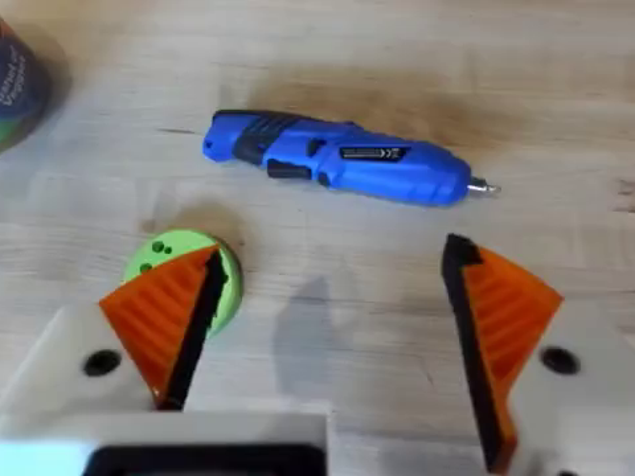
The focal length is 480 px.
the screwdriver aperture needed:
5.2 centimetres.
the screwdriver maximum length:
22.6 centimetres.
the screwdriver distance to camera:
36.3 centimetres.
